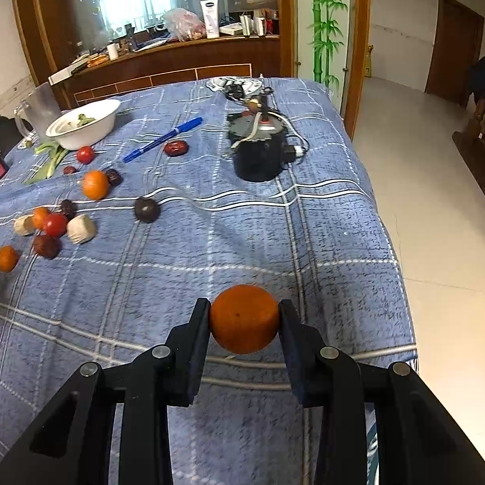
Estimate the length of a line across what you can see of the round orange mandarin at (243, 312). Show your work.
Physical span ≈ 3.3 cm
Opposite edges: (240, 284), (249, 354)
Span in pixels = √((249 - 240)² + (354 - 284)²) = 71 px
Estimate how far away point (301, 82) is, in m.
0.44
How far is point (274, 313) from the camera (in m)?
0.10
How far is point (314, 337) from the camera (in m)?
0.08
